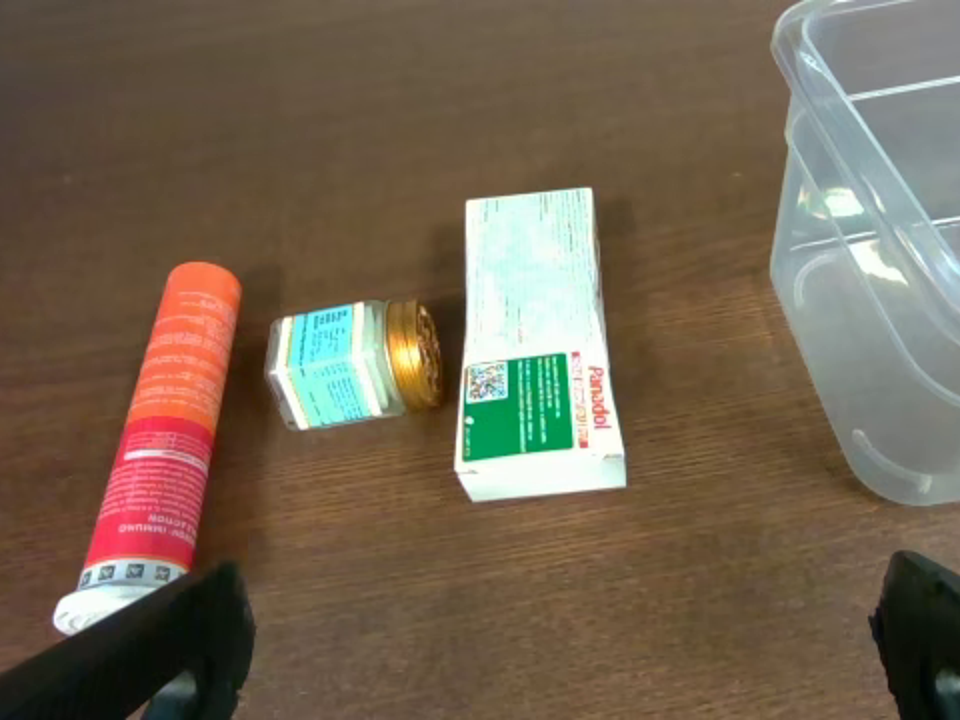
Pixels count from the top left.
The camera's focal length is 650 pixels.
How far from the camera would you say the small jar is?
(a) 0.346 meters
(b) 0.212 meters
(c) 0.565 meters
b

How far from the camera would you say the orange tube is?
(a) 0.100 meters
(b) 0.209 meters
b

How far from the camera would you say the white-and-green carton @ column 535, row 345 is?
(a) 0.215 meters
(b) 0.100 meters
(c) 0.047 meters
a

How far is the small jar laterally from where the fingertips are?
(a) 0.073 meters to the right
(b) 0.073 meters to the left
b

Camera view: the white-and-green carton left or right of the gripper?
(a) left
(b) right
a

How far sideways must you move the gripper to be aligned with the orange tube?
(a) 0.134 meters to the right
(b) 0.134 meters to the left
b

